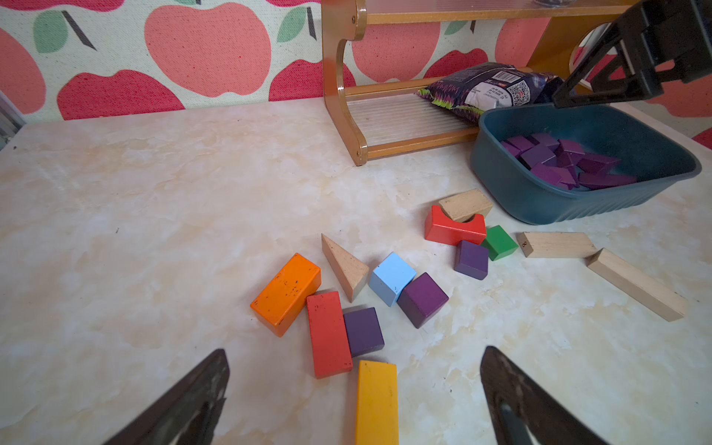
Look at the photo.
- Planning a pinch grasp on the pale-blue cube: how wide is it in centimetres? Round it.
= 4
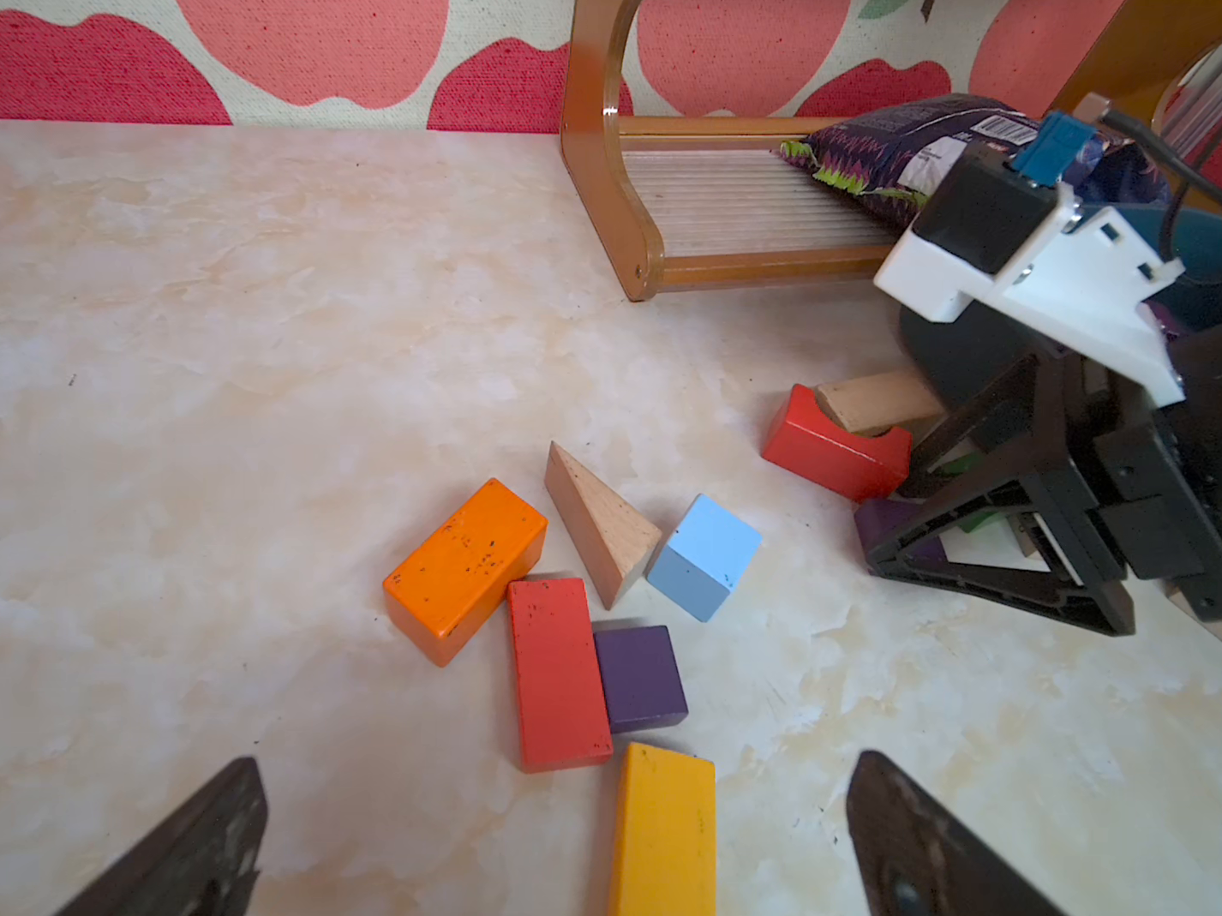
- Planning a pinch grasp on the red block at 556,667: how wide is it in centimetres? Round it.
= 3
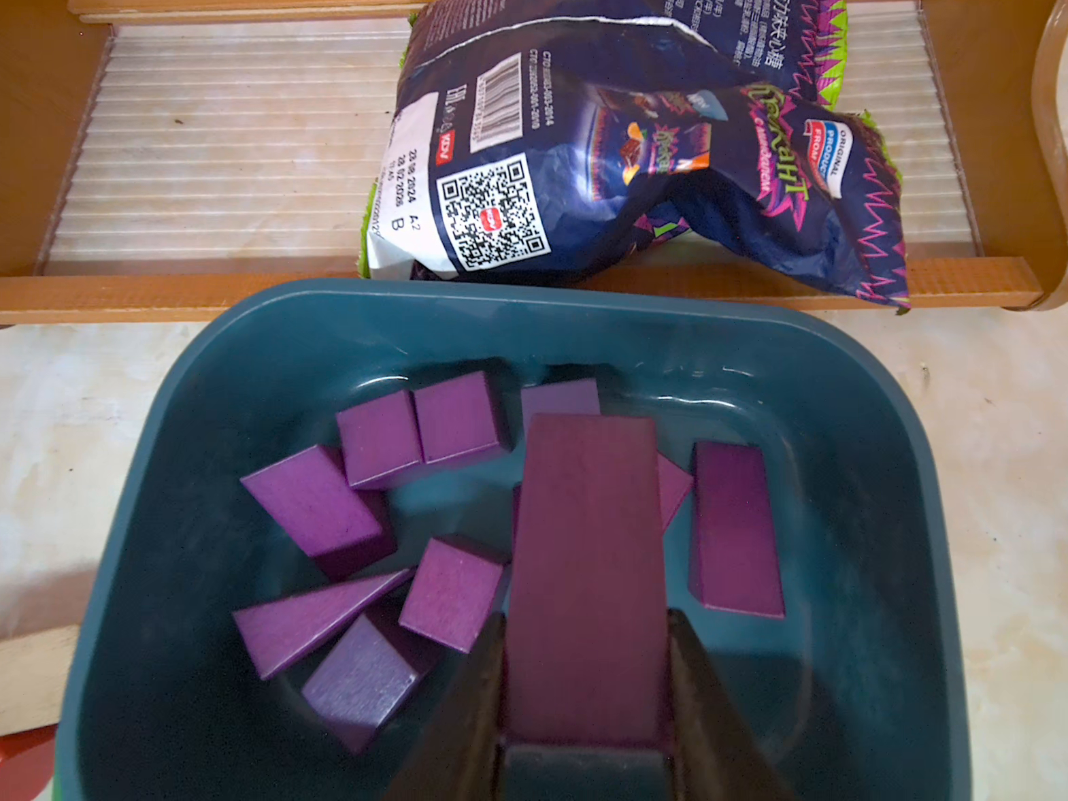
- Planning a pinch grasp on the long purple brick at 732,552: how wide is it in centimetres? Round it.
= 3
